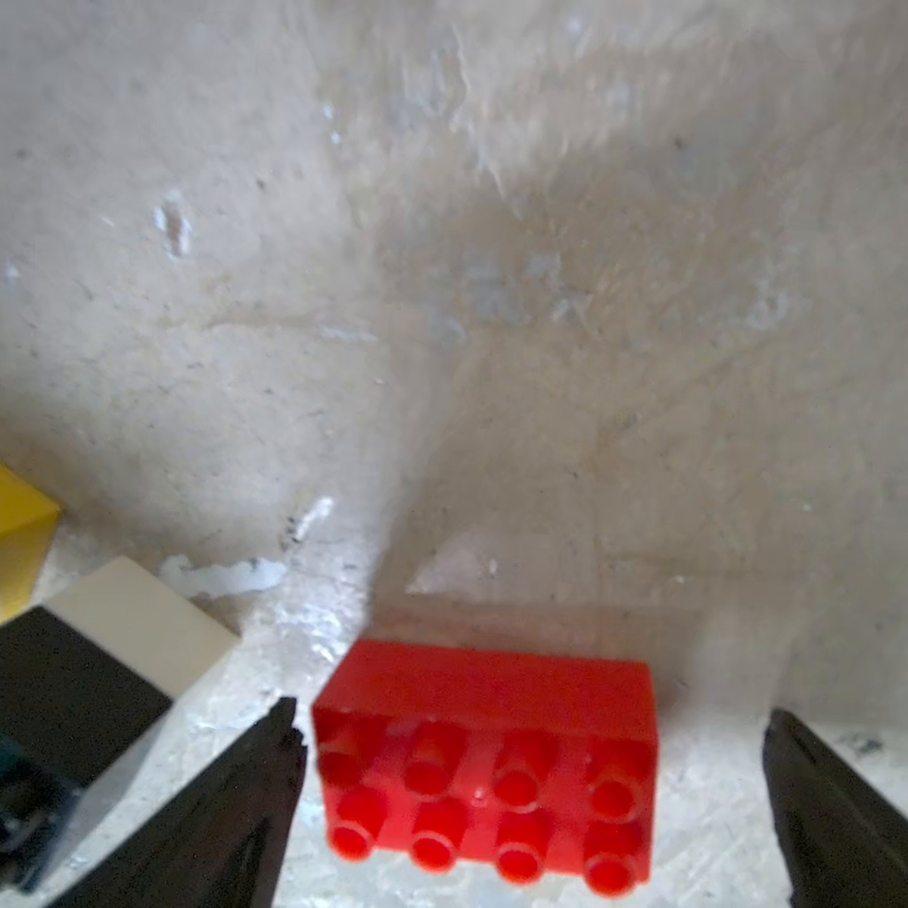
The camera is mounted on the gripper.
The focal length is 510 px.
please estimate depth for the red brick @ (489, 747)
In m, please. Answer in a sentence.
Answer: From the viewpoint of this photo, the red brick @ (489, 747) is 0.092 metres away.
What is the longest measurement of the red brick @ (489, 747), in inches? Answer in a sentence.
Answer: The span of the red brick @ (489, 747) along its longest direction is 2.4 inches.
